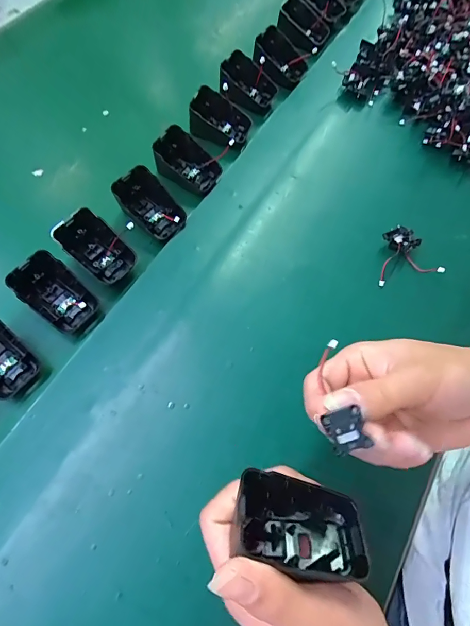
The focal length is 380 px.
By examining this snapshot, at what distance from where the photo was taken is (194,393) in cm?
31.4

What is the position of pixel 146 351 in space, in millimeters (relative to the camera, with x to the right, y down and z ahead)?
(-76, 34, 325)

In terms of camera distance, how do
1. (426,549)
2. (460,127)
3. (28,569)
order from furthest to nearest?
(460,127) → (426,549) → (28,569)

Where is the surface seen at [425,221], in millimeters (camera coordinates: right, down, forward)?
(200, -97, 398)

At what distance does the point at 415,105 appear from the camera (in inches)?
17.87

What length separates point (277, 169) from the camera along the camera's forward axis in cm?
41.4

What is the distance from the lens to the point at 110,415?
0.299 m

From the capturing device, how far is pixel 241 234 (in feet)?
1.238

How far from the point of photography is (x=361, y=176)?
1.388 ft

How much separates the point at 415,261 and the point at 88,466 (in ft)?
1.143

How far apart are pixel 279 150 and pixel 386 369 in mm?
306

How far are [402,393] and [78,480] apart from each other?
0.235m

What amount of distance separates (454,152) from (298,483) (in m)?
0.408

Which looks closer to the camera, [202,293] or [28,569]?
[28,569]

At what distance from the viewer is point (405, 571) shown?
34.9 cm

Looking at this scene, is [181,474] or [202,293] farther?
[202,293]

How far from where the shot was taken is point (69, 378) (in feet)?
1.018

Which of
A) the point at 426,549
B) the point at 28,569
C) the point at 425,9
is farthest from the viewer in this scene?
the point at 425,9

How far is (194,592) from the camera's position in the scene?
25.9 cm

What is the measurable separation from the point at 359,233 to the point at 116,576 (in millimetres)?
365

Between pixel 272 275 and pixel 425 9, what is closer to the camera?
pixel 272 275

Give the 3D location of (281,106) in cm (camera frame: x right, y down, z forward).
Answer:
(5.9, -26.1, 47.7)

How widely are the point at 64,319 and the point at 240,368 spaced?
16.2 centimetres
